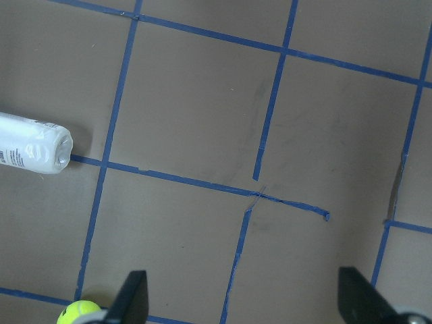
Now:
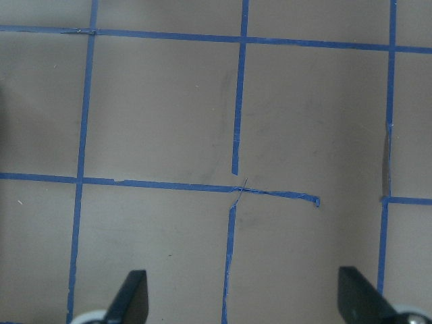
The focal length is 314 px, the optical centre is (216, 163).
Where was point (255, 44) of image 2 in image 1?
[295, 57]
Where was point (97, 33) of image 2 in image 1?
[140, 19]
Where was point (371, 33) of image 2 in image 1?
[404, 65]
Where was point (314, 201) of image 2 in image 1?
[324, 215]
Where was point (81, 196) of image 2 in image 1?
[104, 180]
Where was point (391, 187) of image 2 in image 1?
[395, 213]
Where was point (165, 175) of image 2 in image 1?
[189, 171]
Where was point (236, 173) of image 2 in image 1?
[256, 179]
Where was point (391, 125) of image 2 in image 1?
[406, 155]
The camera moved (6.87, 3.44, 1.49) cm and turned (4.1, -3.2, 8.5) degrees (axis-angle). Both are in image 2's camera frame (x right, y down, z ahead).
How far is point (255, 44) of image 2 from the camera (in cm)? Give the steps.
Match in image 1: (295, 57)
Lens distortion: small
Corrected for the turn = (295, 57) rotated by (-4.1, 3.2, -8.5) degrees = (297, 68)
Shift in x = 297 − 255 = 42 px
Pixels from centre = 297 − 216 = 81 px
Depth = (focal length × move right − pixels from centre × move ahead) / shift = (314 × 6.87 − 81 × 1.49) / 42 = (2157.18 − 120.69) / 42 = 2036.49 / 42 = 48.5 cm
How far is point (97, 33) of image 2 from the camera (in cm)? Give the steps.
Match in image 1: (140, 19)
Lens distortion: small
Corrected for the turn = (140, 19) rotated by (-4.1, 3.2, -8.5) degrees = (142, 58)
Shift in x = 142 − 97 = 45 px
Pixels from centre = 142 − 216 = -74 px
Depth = (focal length × move right − pixels from centre × move ahead) / shift = (314 × 6.87 − (-74) × 1.49) / 45 = (2157.18 − (-110.26)) / 45 = 2267.44 / 45 = 50.4 cm
